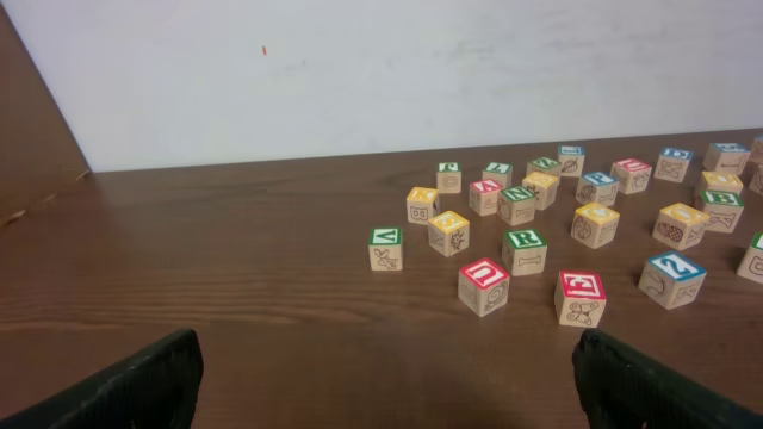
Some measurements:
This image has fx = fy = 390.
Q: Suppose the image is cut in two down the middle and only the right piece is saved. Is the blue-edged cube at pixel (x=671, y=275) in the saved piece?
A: Yes
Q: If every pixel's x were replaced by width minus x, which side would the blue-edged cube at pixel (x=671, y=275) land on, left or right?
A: Left
